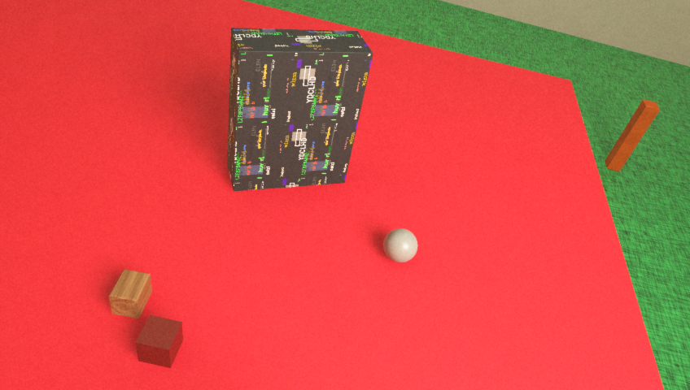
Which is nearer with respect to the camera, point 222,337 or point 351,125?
point 222,337

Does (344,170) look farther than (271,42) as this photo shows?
Yes

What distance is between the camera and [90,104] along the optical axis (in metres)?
0.809

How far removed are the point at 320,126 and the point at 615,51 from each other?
3.534 metres

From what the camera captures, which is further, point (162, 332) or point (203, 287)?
point (203, 287)

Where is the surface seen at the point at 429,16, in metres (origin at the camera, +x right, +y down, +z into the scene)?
(0.552, -1.170, 3.472)

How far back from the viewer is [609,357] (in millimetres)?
614

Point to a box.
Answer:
(294,106)

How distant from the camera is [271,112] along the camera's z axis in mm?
649

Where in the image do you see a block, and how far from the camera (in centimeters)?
(130,293), 53.2 centimeters

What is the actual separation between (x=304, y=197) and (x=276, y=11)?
2.010ft

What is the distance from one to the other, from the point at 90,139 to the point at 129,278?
29.5 cm

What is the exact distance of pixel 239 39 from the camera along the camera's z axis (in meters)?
0.603

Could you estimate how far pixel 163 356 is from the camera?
0.502 metres

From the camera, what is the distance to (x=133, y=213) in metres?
0.657

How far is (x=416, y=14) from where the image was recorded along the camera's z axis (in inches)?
136.44

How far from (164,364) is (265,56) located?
34.1cm

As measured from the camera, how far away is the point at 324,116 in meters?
0.677

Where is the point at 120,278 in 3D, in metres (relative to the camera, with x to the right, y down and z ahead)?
(-0.231, 0.086, 0.544)
